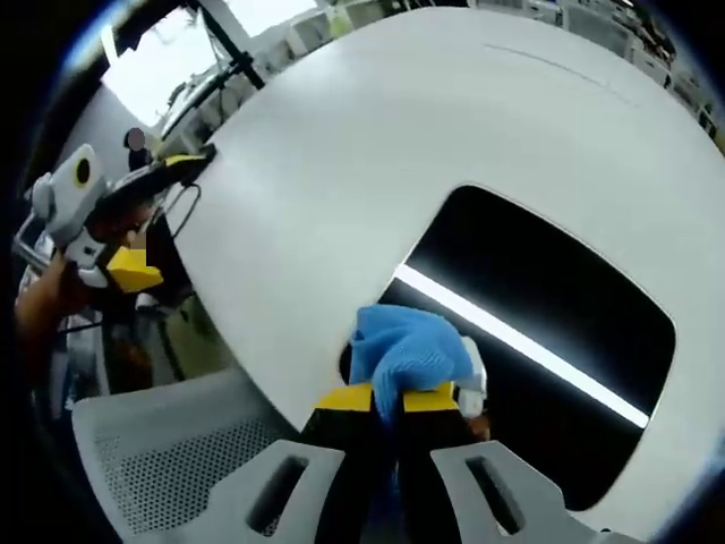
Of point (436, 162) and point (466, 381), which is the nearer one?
point (466, 381)

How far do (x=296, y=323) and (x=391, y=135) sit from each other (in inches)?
7.34

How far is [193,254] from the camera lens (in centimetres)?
24.0

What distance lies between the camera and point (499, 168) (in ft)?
0.516

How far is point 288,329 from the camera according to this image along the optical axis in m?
0.164

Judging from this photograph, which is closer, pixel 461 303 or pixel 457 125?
pixel 461 303

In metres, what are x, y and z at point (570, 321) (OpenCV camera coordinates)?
(0.118, 0.027, 0.108)

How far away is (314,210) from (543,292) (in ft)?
0.598

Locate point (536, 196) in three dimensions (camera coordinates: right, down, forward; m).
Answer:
(0.120, -0.060, 0.141)

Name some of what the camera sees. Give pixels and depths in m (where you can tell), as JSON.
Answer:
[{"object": "blue cleaning cloth", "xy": [406, 354], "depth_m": 0.095}, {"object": "mirror", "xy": [544, 295]}]

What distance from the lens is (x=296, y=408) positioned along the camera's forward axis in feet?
0.467

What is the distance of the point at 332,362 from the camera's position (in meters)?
0.146

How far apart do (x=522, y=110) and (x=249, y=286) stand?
0.323m

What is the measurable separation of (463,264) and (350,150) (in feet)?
0.506

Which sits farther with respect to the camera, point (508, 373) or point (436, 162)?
point (436, 162)

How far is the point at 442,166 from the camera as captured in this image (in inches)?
6.76

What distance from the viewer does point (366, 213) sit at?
0.176 metres

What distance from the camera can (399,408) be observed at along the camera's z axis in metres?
0.082
